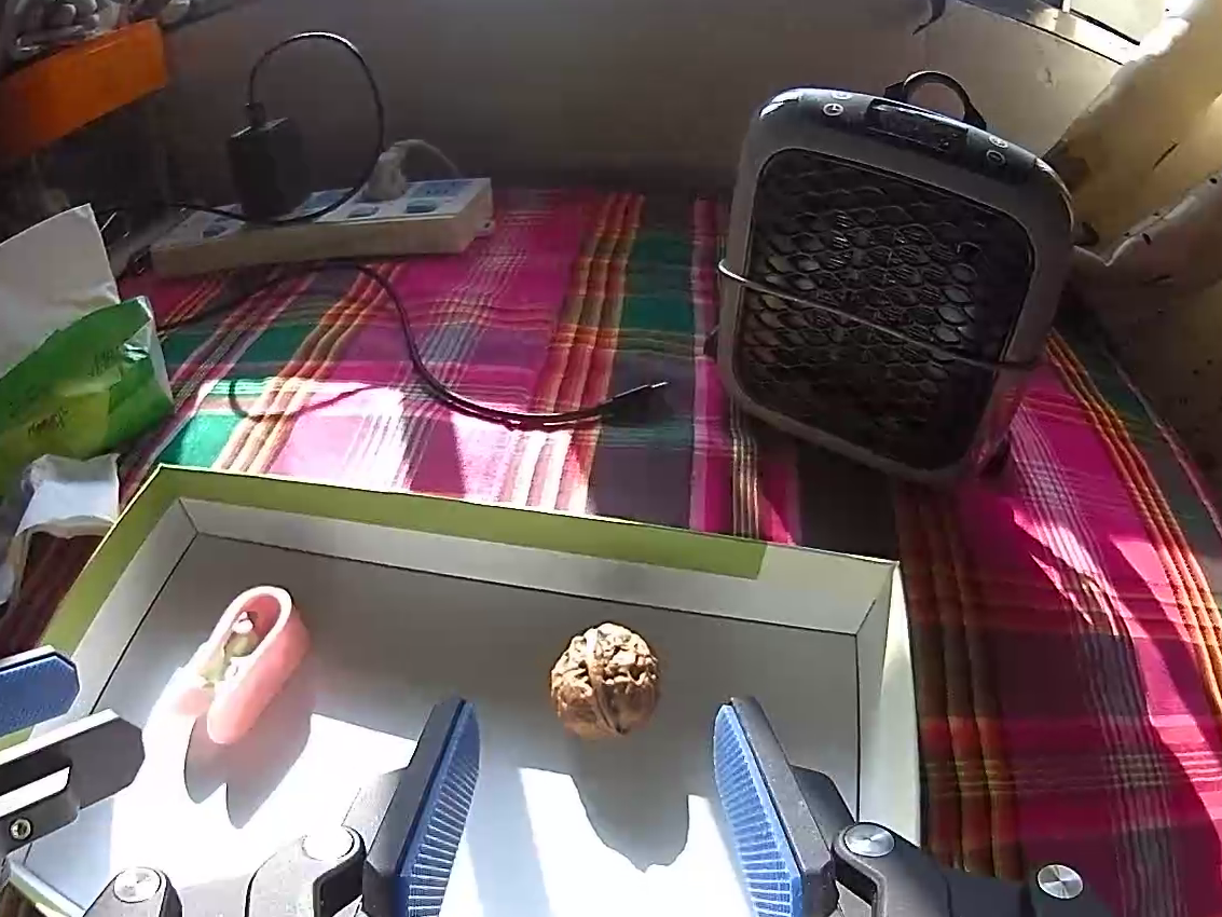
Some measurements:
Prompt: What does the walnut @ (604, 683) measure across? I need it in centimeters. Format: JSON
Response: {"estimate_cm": 2.7}

